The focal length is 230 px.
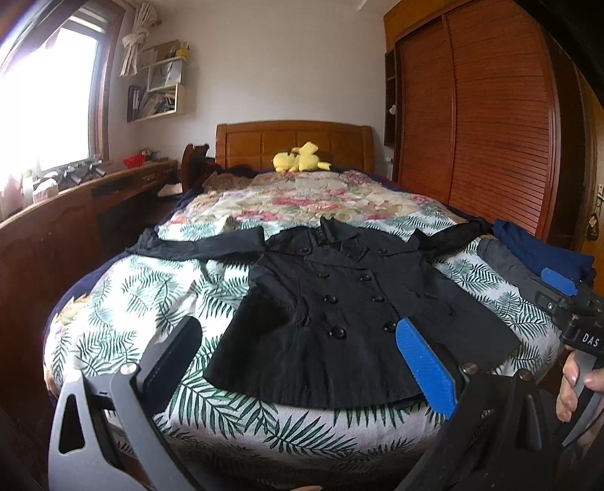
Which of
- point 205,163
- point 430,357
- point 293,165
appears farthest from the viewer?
point 293,165

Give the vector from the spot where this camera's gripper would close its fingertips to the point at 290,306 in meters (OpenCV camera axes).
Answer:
(-0.016, 0.060, 0.263)

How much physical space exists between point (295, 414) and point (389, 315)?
0.758 feet

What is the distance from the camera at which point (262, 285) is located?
45.1cm

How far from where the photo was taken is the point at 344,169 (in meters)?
1.83

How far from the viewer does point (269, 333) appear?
0.32 m

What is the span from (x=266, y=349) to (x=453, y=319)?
32.4cm

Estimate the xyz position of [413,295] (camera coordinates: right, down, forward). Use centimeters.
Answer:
(22.8, 8.8, 42.0)

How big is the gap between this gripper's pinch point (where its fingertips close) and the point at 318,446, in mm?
198

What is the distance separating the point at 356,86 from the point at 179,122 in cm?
172.0

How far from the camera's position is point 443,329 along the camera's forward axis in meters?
0.32

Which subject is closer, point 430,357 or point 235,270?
point 430,357

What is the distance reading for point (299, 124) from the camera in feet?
6.08

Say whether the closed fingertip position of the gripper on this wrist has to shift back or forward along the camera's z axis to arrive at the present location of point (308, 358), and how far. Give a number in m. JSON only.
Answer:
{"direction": "forward", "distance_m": 0.155}

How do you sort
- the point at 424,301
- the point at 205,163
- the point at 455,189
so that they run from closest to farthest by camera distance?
the point at 424,301 < the point at 455,189 < the point at 205,163

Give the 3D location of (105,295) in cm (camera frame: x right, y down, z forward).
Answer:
(-43.8, 10.0, 38.3)

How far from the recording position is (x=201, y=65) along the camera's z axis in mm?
1507

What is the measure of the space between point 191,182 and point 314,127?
1183mm

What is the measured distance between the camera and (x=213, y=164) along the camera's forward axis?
168.8 centimetres

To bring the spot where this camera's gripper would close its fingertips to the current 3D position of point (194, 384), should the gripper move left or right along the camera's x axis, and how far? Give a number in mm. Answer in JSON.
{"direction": "left", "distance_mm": 134}

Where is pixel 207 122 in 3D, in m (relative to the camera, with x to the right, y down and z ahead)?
(-0.848, -1.185, 1.790)

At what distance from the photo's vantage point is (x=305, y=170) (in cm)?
178.5

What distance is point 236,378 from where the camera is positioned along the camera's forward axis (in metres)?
0.24

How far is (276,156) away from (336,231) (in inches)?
50.84

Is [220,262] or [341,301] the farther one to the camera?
[220,262]

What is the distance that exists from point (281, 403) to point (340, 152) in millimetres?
2085
